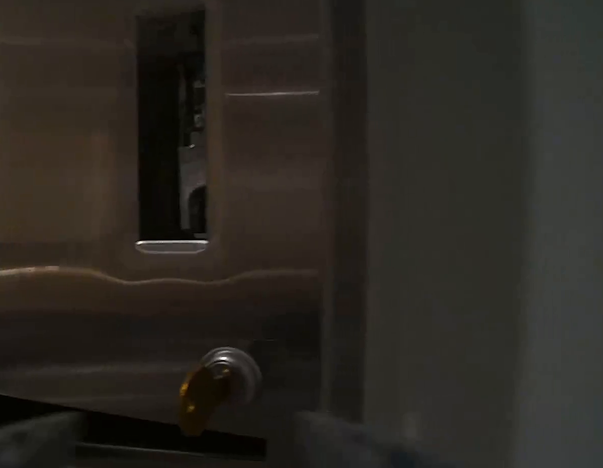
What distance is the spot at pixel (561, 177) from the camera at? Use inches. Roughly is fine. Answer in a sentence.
The z-distance from the camera to the spot at pixel (561, 177) is 11 inches.

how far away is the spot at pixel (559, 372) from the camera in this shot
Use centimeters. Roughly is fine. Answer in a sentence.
The camera sees the spot at pixel (559, 372) at a depth of 27 centimeters.

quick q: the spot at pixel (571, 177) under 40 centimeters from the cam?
Yep

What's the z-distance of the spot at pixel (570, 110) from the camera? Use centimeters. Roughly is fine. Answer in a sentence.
The distance between the lens and the spot at pixel (570, 110) is 27 centimeters.

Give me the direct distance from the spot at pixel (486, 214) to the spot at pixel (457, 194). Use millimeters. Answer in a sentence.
The vector from the spot at pixel (486, 214) to the spot at pixel (457, 194) has a length of 19 millimeters.

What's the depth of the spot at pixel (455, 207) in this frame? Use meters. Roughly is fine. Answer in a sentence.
The spot at pixel (455, 207) lies at roughly 0.27 meters from the camera.

